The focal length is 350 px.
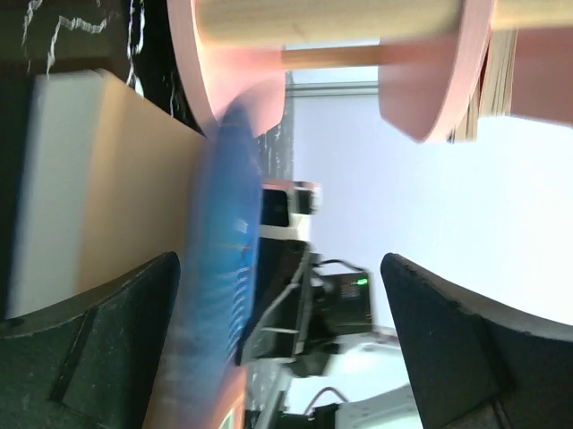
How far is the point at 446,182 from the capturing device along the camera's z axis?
3.004 ft

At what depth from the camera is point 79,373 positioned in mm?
76

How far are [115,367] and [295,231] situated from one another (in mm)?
251

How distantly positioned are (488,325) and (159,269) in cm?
10.3

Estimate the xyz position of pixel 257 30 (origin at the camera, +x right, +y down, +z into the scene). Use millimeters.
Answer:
(-18, -111, 206)

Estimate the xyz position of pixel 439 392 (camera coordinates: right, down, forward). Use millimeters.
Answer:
(43, 50, 98)

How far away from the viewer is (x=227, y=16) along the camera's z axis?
0.206m

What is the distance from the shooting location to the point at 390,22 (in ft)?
0.634

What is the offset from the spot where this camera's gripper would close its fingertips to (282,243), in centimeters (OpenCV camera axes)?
(-0.3, 0.4, 17.1)

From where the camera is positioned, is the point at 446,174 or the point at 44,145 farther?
the point at 446,174

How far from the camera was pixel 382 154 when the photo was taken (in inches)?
37.10

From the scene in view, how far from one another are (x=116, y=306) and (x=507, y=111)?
1.146 ft

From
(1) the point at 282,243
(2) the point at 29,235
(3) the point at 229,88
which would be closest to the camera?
(2) the point at 29,235

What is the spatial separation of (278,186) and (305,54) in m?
0.297

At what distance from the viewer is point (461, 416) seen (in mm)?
86

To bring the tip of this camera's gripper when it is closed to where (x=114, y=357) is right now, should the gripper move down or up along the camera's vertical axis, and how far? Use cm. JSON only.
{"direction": "down", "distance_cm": 1.8}

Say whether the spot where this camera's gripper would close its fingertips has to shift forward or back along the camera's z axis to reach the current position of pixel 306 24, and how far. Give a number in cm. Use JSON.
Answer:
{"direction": "forward", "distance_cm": 5.0}

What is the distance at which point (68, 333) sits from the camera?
0.238 ft

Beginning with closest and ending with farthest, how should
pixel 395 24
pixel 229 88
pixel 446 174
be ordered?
pixel 395 24 < pixel 229 88 < pixel 446 174

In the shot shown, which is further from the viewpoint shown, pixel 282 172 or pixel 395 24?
pixel 282 172

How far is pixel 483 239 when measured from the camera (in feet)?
2.936

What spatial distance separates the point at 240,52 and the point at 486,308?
0.300 meters

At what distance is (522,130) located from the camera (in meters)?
0.888

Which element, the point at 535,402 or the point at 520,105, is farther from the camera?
the point at 520,105

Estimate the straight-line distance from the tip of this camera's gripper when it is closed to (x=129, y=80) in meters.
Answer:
0.134

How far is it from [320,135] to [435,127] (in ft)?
2.434

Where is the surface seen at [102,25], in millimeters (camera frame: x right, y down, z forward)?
(-90, -93, 167)
